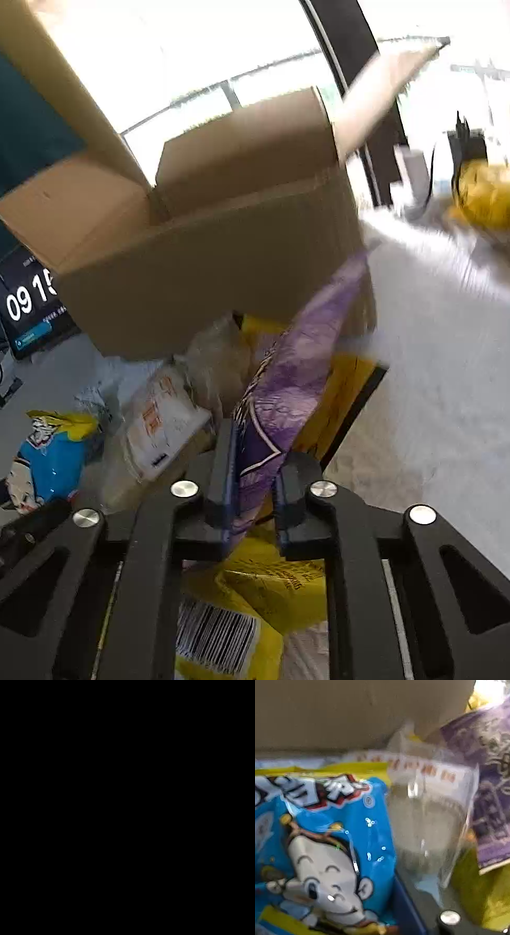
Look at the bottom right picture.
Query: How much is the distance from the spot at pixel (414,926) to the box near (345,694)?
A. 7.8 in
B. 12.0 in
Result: A
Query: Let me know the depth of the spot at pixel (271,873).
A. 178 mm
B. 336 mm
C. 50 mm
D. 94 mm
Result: D
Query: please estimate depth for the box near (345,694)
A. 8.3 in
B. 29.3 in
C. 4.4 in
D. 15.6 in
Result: A
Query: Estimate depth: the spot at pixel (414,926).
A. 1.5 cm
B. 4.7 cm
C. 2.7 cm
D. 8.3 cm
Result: D
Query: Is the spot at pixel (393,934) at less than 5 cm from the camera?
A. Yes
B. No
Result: B
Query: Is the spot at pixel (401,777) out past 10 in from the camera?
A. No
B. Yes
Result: A
